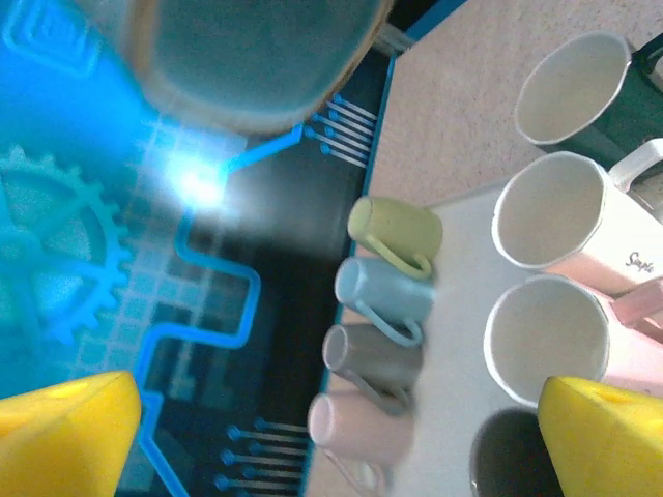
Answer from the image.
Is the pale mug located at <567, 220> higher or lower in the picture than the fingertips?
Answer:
Higher
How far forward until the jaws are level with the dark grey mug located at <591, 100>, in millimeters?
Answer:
253 millimeters
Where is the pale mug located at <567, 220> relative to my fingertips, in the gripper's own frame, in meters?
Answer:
0.173 meters right; 0.046 meters down; 0.215 meters forward
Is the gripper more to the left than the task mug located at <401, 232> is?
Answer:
Yes
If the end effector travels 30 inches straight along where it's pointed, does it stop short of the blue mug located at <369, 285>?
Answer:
No
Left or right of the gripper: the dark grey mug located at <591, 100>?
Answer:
Right
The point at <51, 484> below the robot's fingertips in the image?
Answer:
Yes
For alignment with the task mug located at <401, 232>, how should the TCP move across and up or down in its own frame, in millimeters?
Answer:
78 millimeters right; 137 millimeters down
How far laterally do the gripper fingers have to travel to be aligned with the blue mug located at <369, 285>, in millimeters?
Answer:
37 millimeters right
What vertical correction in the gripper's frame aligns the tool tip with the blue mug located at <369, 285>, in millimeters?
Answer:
180 millimeters down
